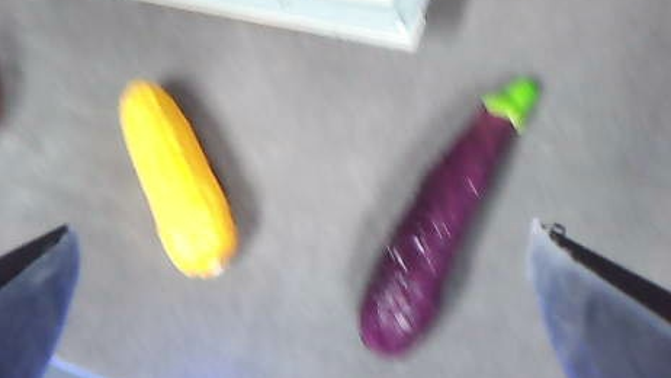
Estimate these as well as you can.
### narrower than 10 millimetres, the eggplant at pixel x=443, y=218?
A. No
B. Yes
A.

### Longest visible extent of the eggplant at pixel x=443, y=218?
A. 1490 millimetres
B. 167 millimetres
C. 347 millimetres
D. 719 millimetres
B.

